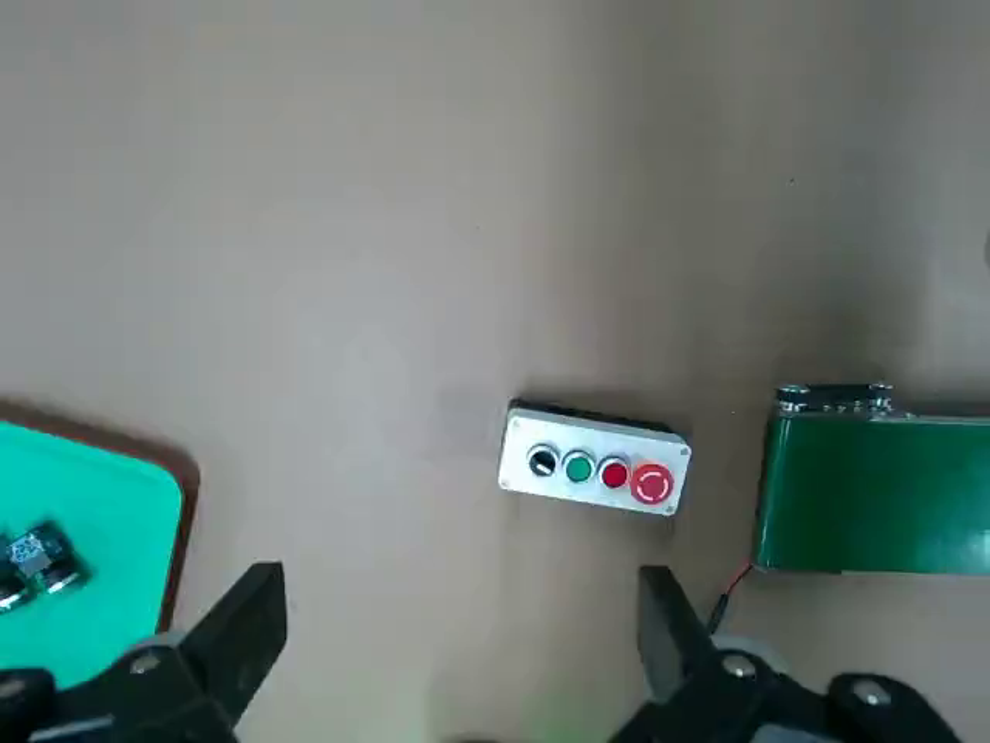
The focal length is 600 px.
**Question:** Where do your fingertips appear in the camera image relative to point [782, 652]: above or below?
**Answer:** In the camera image, the fingertips are above point [782, 652].

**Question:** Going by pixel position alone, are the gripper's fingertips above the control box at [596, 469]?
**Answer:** No.

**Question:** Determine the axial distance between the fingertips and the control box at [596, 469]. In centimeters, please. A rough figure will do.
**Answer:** 39 centimeters.

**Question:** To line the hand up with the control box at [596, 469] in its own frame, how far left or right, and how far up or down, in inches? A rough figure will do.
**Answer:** You'd move 4 inches right and 3 inches down.

